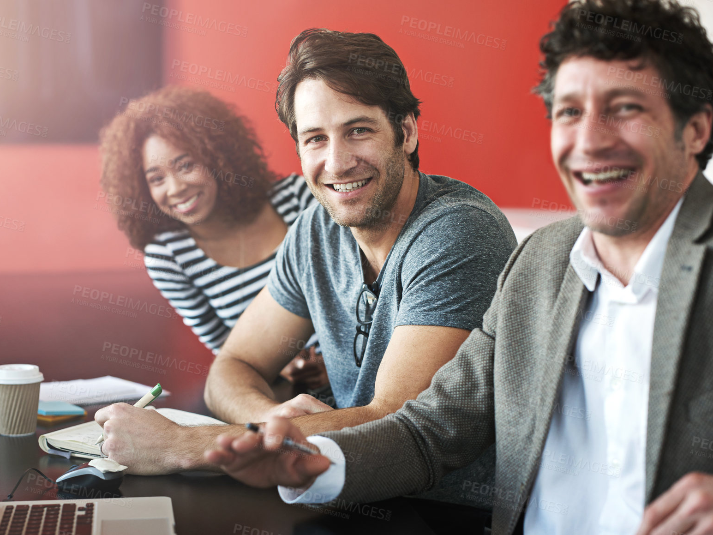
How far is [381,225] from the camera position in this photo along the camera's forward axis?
1.63m

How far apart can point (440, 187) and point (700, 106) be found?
0.81 meters

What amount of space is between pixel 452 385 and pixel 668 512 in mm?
414

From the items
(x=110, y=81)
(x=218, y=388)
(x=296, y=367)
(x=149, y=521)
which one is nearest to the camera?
(x=149, y=521)

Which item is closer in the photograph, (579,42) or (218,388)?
(579,42)

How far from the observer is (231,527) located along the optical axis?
3.13 feet

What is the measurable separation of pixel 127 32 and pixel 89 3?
167 mm

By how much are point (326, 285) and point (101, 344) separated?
131 centimetres

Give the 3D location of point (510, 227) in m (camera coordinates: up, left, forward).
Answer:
(0.10, -0.39, 1.59)

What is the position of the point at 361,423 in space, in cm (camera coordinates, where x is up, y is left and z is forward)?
(-31, -1, 124)

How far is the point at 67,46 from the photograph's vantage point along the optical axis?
240cm

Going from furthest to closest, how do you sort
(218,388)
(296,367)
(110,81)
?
(110,81) > (296,367) > (218,388)

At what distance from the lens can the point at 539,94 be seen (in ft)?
3.58

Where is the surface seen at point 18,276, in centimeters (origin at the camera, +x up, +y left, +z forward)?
(-4, 134, 246)

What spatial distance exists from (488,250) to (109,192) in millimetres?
1692

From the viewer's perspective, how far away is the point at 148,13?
246 cm

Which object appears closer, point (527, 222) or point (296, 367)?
point (296, 367)

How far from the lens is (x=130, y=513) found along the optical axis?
96cm

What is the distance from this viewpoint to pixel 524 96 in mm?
2783

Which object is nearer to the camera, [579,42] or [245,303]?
[579,42]

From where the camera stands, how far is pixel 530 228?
2858 millimetres

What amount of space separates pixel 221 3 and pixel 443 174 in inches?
45.8

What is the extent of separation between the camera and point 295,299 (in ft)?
6.08
